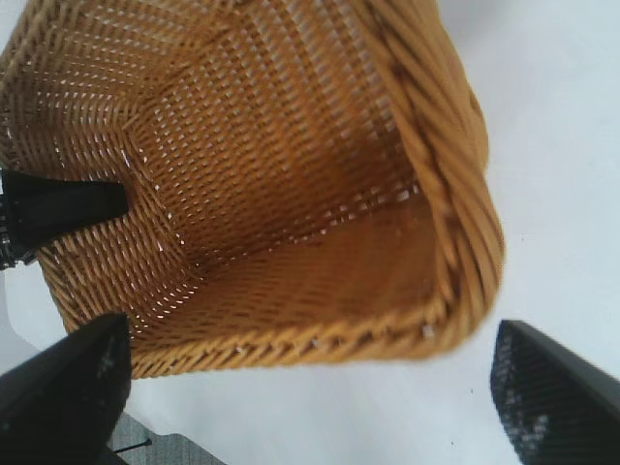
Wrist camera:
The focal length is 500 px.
<question>What's the camera's distance to pixel (482, 71)? I need it in centimetres. Just the number.</question>
<answer>28.1</answer>
<question>Estimate the camera's range to pixel (427, 436). I need it in centimetres. Just the number.</question>
<answer>33.0</answer>
<question>What's the depth of pixel (592, 334) in this frame? I need it in centimetres. Just the number.</question>
<answer>26.4</answer>
<question>Please compare pixel (286, 449) and pixel (491, 30) and say which is nearer to the camera.</question>
<answer>pixel (491, 30)</answer>
<question>Pixel (565, 178) closer than 14 cm to the lens? Yes or no?</question>
<answer>no</answer>
<question>Please determine how far apart pixel (491, 30) and pixel (286, 449) are. I need it in centimetres. Just the number.</question>
<answer>34.9</answer>
<question>What depth would a depth sensor at the camera report for pixel (565, 294)? I need it in centimetres. Just the number.</question>
<answer>27.0</answer>
